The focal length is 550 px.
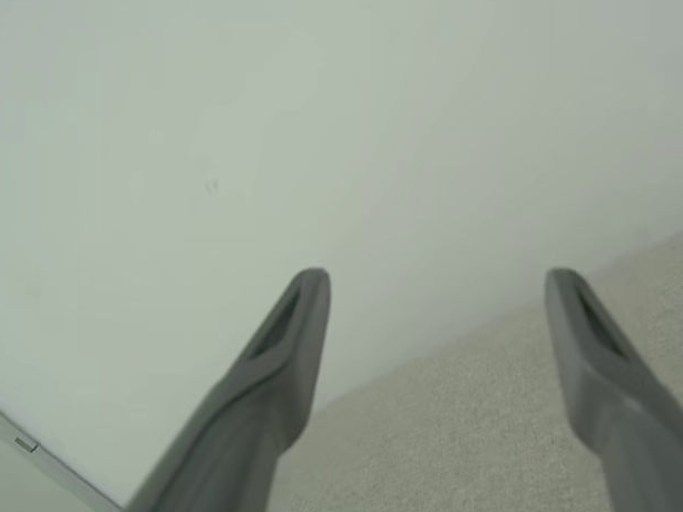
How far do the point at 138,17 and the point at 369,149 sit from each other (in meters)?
0.29

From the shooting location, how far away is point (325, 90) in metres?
0.61

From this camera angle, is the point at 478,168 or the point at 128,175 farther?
the point at 128,175

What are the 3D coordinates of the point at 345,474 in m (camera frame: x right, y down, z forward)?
(0.004, 0.168, 0.420)

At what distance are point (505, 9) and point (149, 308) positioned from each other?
2.030ft

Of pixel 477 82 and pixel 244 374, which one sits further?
pixel 477 82

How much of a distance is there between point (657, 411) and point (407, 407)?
394mm

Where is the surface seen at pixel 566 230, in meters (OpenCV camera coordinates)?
(0.261, -0.030, 0.601)

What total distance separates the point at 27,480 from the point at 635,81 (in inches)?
44.45

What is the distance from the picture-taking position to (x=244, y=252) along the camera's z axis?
29.05 inches

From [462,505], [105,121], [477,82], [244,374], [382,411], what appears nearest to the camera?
[244,374]

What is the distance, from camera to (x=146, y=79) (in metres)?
0.67

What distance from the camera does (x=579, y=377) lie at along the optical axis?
7.8cm

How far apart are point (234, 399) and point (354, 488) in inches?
13.82

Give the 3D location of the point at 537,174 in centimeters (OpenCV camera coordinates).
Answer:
(21.9, -9.3, 58.3)

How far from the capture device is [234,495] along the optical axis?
0.234ft

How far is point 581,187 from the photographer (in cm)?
57.5

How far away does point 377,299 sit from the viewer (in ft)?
2.34

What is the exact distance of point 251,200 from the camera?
2.296 ft

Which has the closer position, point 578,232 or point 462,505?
point 462,505

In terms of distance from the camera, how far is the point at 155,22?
2.084 ft

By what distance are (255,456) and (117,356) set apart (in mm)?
882

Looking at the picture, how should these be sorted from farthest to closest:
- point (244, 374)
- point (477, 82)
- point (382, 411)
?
point (477, 82)
point (382, 411)
point (244, 374)
